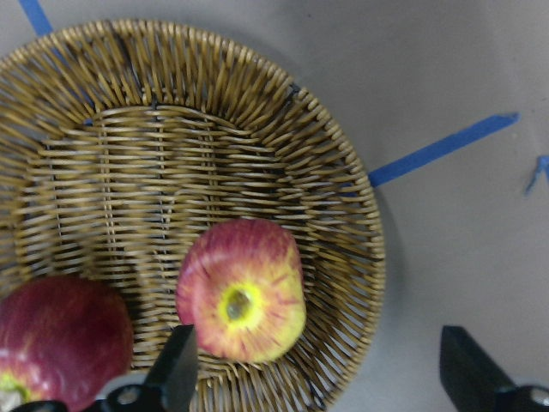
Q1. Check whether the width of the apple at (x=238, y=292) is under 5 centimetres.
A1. No.

